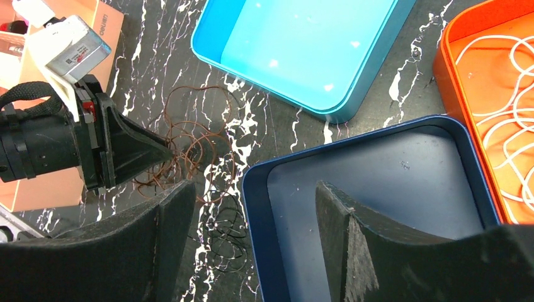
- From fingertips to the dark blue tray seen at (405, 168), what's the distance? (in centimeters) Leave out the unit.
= 16.5
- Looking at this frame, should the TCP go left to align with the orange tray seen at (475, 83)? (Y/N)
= N
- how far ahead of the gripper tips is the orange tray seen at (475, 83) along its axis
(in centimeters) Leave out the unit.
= 10.7
